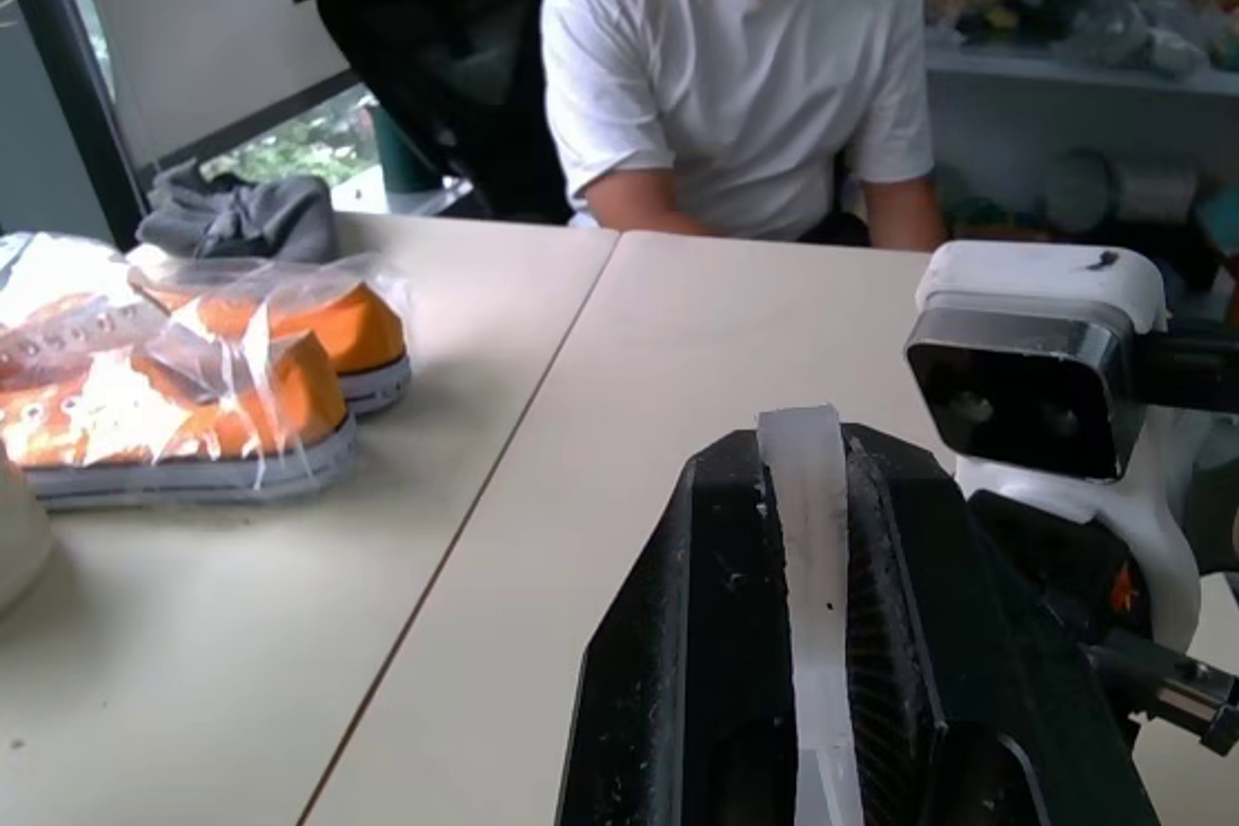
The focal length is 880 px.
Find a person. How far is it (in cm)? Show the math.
Pixel: (735, 56)
Edges: (543, 53), (924, 53)
Apparent size = 924 − 543 = 381 px
Physical size ≈ 44.9 cm
Depth = focal length × physical size / apparent size = 880 × 44.9 / 381 = 103.7 cm
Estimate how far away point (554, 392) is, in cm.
54.4
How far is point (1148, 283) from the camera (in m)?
0.163
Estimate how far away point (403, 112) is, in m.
1.201
